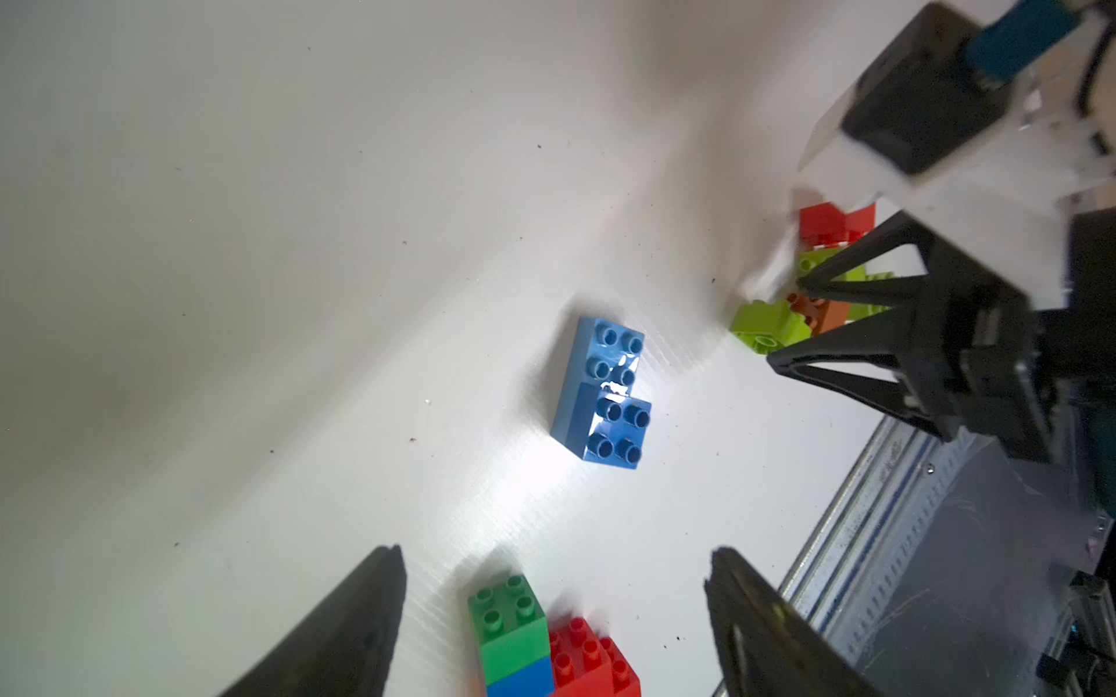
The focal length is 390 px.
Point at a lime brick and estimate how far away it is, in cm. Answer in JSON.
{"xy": [509, 620], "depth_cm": 18.2}
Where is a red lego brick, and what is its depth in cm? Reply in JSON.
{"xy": [583, 664], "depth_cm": 20.0}
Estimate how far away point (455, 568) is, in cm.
19.5
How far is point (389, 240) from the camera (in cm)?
17.2
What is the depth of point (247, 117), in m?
0.149
